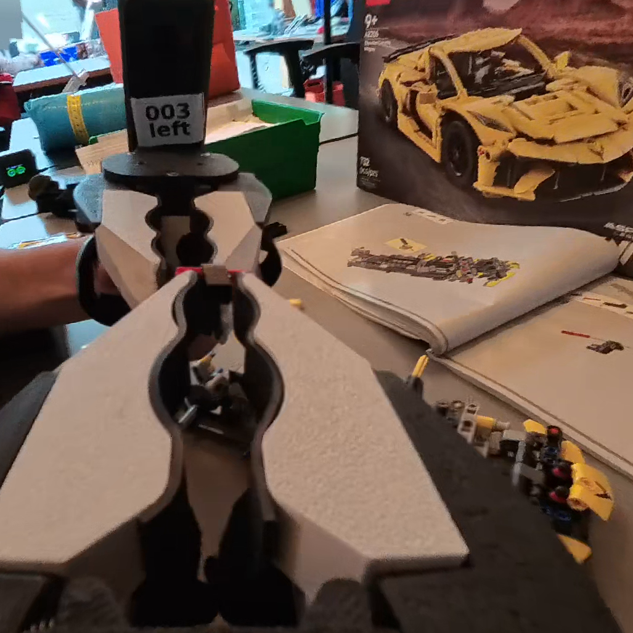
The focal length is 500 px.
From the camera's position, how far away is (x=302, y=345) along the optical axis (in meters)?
0.103

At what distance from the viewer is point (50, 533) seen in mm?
60

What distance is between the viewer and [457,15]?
20.33 inches

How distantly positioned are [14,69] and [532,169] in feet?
12.524

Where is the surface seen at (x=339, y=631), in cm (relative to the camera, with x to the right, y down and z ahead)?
(0.2, 3.4, 5.3)

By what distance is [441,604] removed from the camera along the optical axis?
6.2cm

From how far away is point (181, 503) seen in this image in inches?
10.72

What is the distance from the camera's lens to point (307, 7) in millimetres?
3505

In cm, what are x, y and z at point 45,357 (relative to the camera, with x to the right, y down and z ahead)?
(-23.0, 3.5, 38.4)

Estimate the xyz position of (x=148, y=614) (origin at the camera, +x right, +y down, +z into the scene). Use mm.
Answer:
(-81, 144, 225)

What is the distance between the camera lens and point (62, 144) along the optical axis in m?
1.110

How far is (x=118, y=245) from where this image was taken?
0.584ft

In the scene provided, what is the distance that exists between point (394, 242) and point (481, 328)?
0.619 feet

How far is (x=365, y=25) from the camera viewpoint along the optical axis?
0.613 meters
